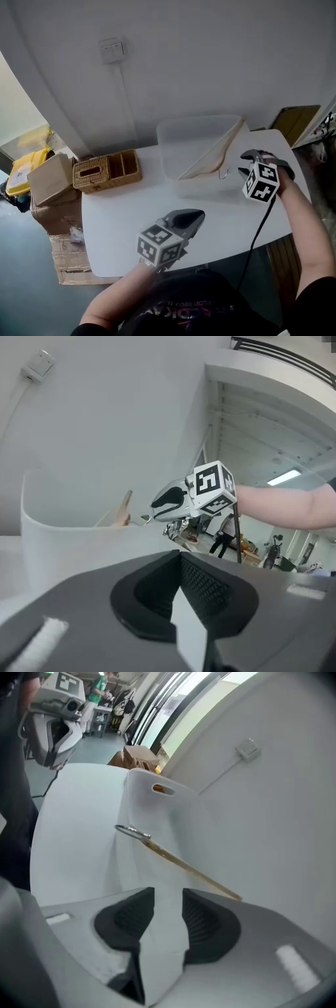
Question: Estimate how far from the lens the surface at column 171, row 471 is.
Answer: Estimated at 4.5 feet.

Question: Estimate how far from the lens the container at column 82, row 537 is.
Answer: Estimated at 0.5 feet.

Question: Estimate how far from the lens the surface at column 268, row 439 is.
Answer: Estimated at 5.3 feet.

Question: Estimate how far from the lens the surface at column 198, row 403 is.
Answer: Estimated at 3.6 feet.

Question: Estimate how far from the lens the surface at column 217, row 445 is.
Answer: Estimated at 8.9 feet.

